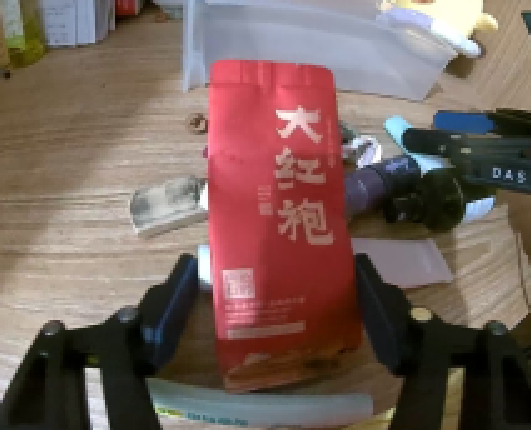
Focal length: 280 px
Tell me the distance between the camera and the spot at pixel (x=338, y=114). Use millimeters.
213 mm
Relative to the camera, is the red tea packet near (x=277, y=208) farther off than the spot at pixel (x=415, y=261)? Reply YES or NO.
NO
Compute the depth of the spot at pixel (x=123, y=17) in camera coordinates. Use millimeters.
258 mm
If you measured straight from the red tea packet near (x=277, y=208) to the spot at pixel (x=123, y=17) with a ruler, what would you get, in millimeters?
350 mm
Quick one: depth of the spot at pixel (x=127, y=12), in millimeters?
238 mm
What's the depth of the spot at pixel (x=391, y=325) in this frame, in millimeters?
72 mm
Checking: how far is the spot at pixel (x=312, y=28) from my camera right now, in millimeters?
168 mm
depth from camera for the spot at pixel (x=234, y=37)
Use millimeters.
166 mm
